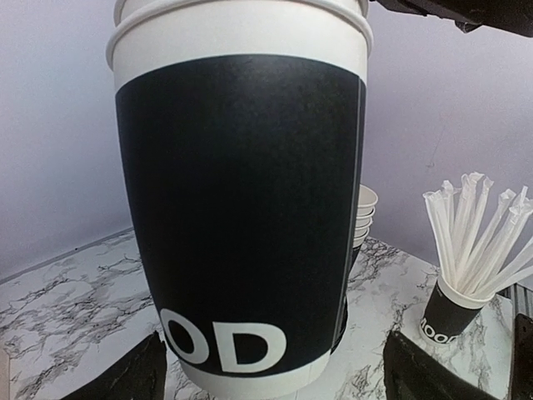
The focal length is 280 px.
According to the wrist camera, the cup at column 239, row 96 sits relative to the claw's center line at 8.5 cm up.
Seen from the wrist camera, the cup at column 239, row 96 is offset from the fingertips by 0.7 cm to the left.
